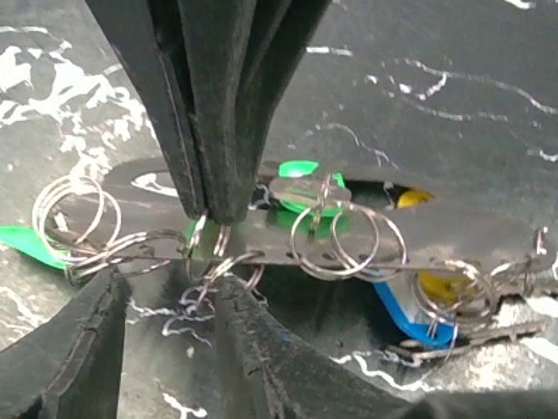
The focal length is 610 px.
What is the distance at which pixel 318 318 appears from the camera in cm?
21.9

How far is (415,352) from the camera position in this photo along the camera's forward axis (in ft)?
0.704

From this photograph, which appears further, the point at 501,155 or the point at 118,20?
the point at 501,155

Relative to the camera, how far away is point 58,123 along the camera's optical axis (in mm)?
253

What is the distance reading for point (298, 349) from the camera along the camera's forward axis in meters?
0.096

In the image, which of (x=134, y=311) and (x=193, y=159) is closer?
(x=193, y=159)

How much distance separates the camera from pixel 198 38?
10.7 centimetres

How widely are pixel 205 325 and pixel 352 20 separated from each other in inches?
5.82

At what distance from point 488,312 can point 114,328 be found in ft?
0.408

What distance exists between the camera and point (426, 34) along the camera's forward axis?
0.885 feet

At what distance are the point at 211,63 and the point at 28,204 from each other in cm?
15.7

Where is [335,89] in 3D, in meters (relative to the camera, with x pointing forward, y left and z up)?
(0.258, -0.022, 0.050)

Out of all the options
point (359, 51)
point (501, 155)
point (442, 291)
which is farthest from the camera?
point (359, 51)

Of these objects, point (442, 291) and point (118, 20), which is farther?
point (442, 291)

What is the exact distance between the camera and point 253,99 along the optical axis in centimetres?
13.5

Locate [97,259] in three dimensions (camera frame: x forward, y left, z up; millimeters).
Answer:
(167, 51, -14)

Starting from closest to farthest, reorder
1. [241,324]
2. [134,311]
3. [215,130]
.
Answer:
[241,324], [215,130], [134,311]

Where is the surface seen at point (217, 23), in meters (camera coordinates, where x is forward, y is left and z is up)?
(0.104, 0.011, 0.032)

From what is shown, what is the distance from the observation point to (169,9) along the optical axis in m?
0.108

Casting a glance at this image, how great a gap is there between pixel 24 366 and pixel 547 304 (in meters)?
0.188

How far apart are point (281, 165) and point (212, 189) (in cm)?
9.9

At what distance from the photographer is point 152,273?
225mm

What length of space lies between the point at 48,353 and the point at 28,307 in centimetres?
14.6
